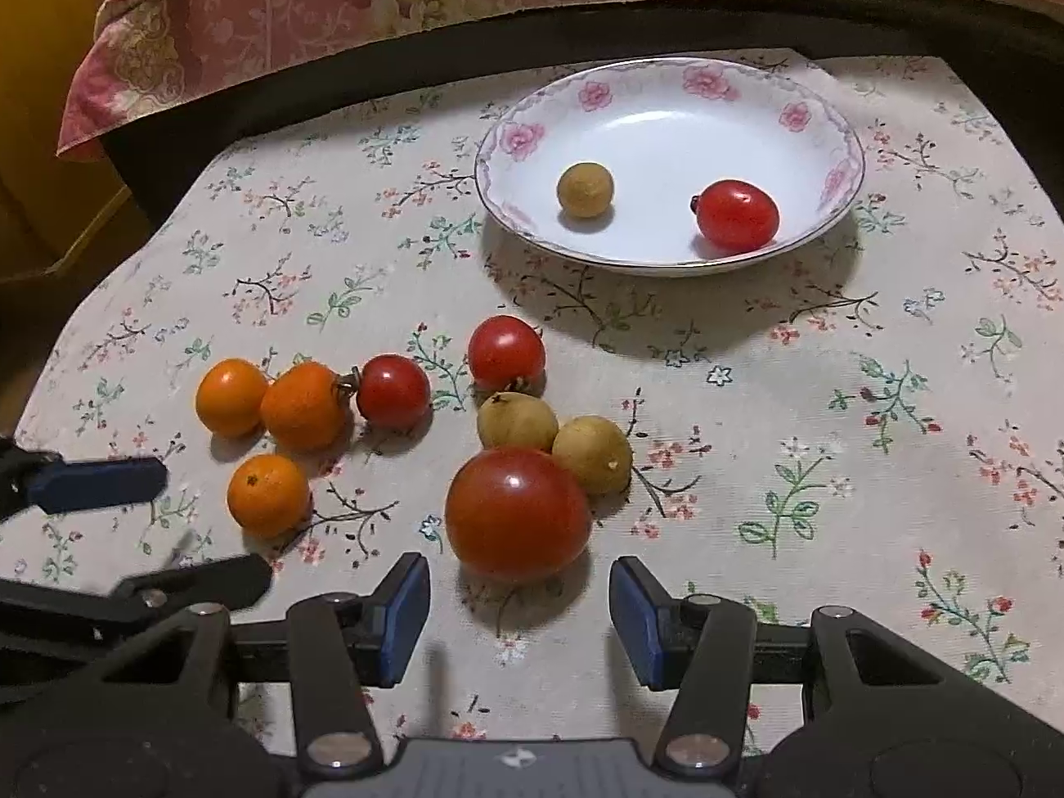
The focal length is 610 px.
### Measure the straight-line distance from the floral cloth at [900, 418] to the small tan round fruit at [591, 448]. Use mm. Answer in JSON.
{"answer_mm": 113}

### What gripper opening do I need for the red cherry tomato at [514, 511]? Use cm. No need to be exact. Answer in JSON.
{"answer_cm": 4}

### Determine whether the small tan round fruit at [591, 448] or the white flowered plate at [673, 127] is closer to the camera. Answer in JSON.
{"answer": "small tan round fruit"}

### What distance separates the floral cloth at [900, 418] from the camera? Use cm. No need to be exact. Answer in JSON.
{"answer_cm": 19}

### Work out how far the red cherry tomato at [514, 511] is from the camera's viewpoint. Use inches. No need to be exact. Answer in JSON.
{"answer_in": 6}

